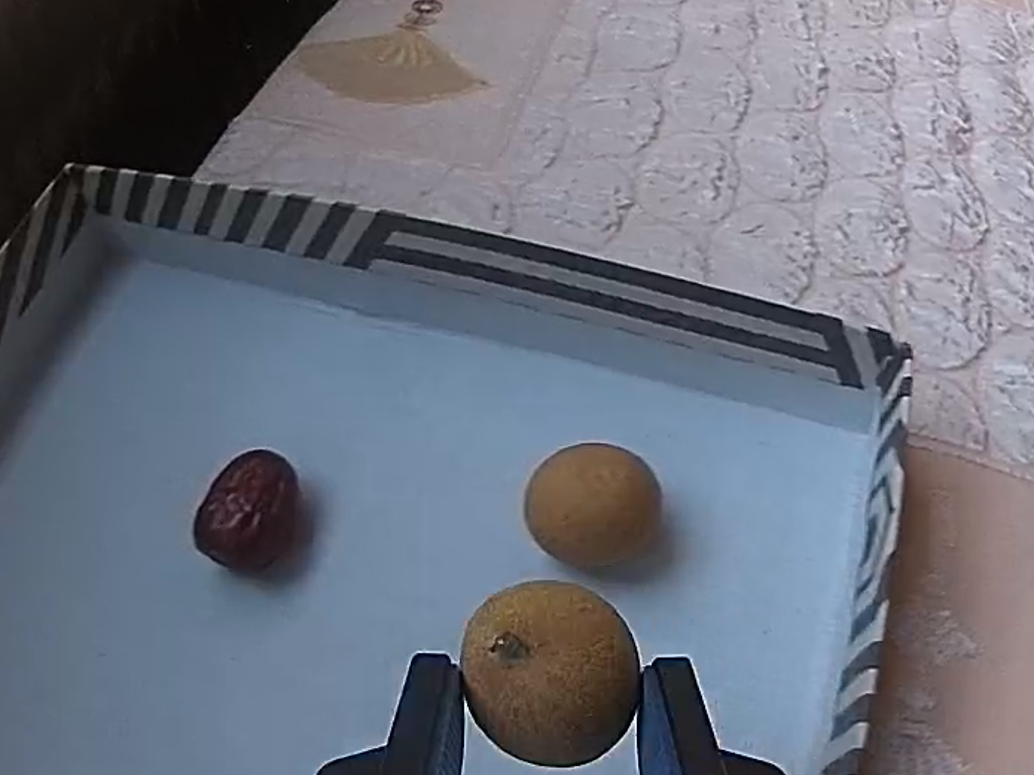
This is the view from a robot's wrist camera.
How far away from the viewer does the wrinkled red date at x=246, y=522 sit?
18.9 centimeters

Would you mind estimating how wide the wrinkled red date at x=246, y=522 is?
2.1 centimeters

